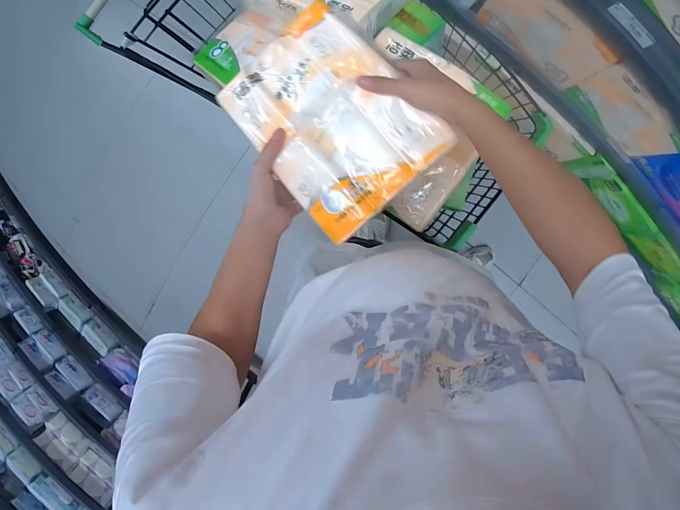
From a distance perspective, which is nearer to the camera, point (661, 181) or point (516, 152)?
point (516, 152)

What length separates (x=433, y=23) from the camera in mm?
611

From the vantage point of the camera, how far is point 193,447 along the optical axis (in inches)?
7.86

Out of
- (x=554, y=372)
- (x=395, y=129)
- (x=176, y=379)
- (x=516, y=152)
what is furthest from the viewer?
(x=395, y=129)

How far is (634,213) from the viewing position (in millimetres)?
989

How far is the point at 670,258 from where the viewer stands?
3.223 feet

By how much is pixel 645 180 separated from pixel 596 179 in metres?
0.235

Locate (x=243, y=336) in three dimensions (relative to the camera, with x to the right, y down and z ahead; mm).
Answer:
(-112, 93, 413)

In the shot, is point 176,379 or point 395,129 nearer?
point 176,379

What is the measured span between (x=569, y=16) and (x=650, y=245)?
100.6 cm

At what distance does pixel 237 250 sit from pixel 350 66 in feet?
0.866

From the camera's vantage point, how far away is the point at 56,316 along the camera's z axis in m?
1.268

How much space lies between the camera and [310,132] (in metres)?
0.445

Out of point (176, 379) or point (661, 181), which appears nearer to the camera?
point (176, 379)

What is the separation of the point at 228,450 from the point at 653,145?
1.016 metres

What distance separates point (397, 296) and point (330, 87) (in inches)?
10.63

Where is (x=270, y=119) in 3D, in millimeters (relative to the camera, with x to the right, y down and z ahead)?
(-92, -173, 457)

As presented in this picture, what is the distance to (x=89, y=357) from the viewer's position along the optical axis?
4.144 ft

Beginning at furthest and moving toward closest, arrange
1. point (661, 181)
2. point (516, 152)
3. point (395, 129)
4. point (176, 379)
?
point (661, 181)
point (395, 129)
point (516, 152)
point (176, 379)

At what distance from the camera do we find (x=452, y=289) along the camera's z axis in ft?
1.125

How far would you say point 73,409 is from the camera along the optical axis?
1008 mm

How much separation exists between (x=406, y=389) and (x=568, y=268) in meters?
0.204

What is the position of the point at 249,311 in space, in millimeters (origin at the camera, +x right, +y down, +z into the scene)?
(-106, 66, 428)
